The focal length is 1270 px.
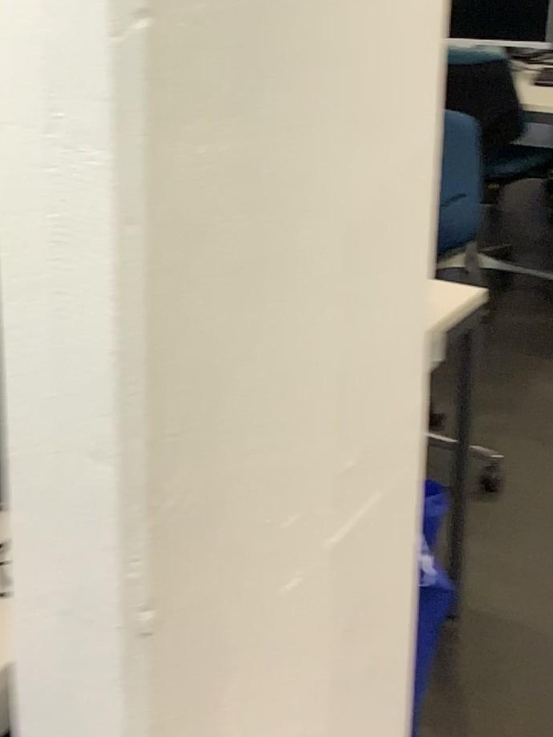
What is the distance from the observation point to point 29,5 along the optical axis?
3.36ft

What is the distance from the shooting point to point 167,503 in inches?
48.5

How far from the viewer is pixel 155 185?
43.2 inches

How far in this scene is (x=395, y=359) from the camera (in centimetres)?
170

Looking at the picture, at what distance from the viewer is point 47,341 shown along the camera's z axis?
3.73 ft

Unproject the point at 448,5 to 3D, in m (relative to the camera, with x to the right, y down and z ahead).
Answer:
(0.66, -1.38, 4.83)

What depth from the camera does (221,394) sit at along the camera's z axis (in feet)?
4.20

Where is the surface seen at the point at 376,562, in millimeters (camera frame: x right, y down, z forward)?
(134, 260, 1787)

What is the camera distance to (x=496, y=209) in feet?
15.6

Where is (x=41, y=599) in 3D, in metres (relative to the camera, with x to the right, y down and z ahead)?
(-0.23, 0.23, 1.27)

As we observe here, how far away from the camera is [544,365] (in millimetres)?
4063

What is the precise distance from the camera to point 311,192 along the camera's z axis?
4.48ft
